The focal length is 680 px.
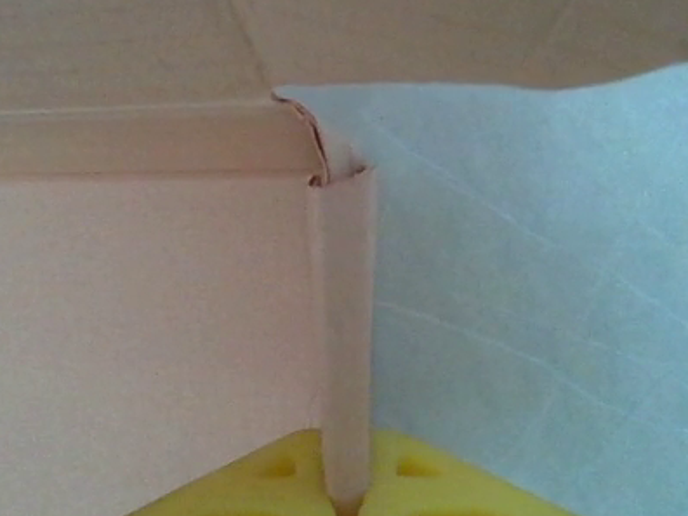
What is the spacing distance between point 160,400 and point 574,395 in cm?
6.9

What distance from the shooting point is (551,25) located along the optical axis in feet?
0.320

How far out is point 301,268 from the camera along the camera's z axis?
0.111m

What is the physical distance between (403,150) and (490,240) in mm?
20

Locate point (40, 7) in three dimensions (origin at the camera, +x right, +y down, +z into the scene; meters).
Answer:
(-0.048, -0.039, 0.104)

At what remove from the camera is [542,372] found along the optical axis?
4.42 inches

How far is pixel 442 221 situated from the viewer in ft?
0.358

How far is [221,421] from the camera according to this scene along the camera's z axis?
11.8 cm

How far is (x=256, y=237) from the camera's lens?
11.1 cm

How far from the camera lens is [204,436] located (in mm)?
119

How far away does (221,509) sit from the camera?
73mm

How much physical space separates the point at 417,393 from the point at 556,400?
0.023 m

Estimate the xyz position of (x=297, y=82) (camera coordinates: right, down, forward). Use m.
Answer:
(-0.007, -0.028, 0.106)

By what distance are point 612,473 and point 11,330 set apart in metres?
0.105

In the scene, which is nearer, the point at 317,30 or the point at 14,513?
the point at 317,30

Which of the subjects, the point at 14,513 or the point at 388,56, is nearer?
the point at 388,56

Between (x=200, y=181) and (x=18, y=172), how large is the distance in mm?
32

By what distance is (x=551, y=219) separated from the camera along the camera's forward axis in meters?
0.107

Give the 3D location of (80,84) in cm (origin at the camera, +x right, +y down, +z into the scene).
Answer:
(-4.2, -2.8, 10.6)
